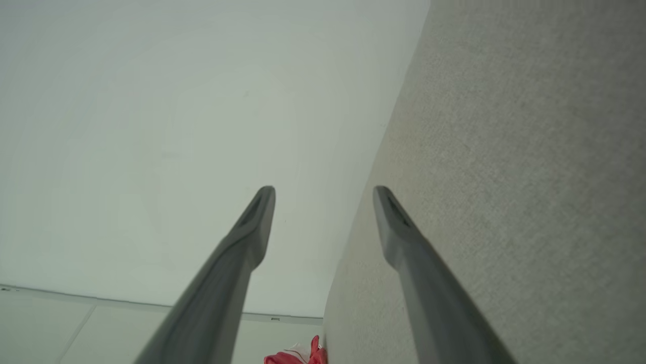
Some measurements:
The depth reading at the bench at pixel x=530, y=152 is 6 in.
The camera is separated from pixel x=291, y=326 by 45 in.
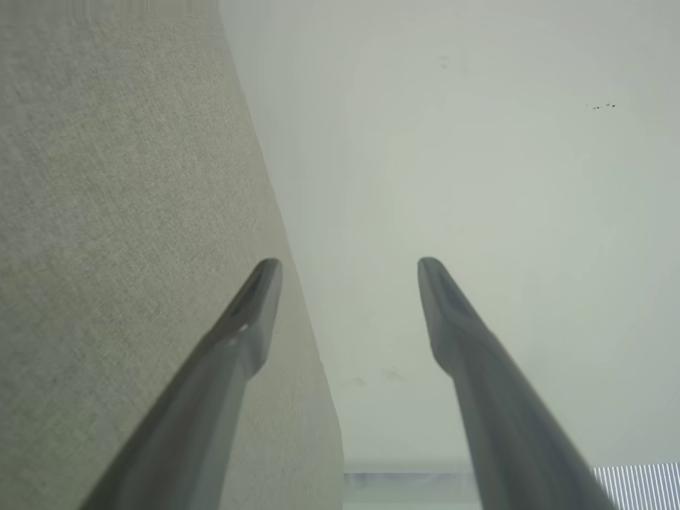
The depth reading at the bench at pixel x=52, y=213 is 6 in.
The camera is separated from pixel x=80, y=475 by 6 in.
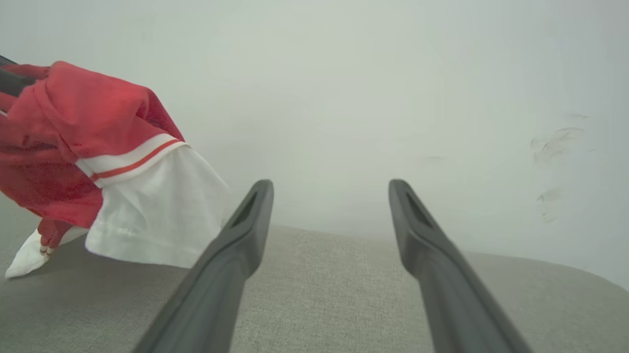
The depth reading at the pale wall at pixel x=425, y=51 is 18 in.
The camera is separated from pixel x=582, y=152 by 18 in.
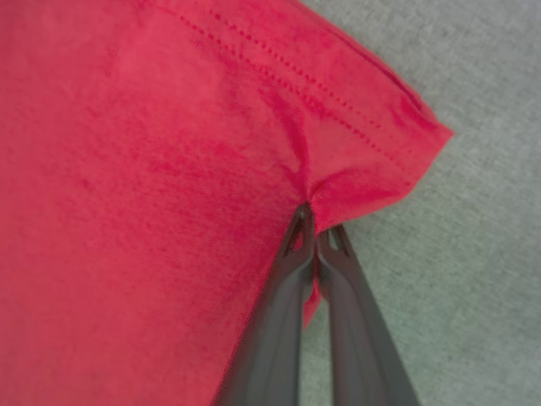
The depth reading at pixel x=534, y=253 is 3 in.
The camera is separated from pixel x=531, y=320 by 4 in.
